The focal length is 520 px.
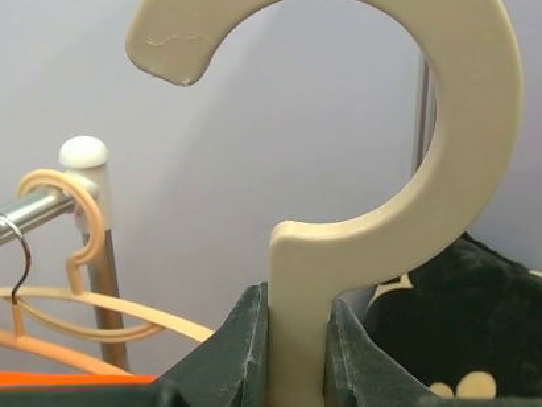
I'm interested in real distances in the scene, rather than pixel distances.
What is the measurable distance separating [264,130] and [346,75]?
14.6 cm

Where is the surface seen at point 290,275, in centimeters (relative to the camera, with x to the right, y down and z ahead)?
(0.5, 1.6, 11.5)

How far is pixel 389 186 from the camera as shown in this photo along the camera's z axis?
815 millimetres

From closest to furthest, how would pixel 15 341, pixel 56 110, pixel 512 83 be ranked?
pixel 512 83 → pixel 15 341 → pixel 56 110

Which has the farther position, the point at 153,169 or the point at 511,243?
the point at 511,243

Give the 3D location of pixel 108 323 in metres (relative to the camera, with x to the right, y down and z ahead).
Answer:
(-0.123, 0.091, 0.394)

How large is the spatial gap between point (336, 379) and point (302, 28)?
0.601 m

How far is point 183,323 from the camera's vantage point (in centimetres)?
33.7

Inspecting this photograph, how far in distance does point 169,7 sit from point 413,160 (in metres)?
0.775

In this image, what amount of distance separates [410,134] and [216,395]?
78.1cm

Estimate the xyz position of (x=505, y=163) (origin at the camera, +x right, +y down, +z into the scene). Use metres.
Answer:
(0.047, -0.008, 0.100)

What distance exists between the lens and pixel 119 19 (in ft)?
1.660

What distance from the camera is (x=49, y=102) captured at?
489 millimetres

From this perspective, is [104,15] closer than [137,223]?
Yes

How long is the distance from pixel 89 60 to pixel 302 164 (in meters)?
0.298

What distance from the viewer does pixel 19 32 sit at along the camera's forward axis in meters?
0.460

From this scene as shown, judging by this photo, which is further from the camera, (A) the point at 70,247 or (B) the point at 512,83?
(A) the point at 70,247

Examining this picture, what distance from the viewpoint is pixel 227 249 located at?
0.657m

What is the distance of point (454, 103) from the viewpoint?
0.320 feet

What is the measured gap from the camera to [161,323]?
33.6 cm

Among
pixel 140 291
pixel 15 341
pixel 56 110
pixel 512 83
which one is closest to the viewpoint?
pixel 512 83

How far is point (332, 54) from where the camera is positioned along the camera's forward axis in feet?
2.201

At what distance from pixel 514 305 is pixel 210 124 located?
1.363 ft
